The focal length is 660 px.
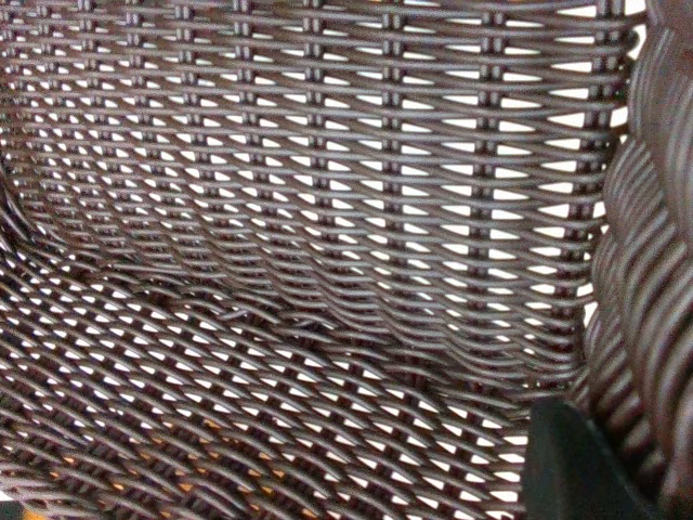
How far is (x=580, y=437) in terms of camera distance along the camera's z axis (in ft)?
0.35

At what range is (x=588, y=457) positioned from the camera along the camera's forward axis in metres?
0.10

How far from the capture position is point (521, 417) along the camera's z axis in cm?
20.8

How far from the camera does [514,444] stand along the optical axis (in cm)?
20.3
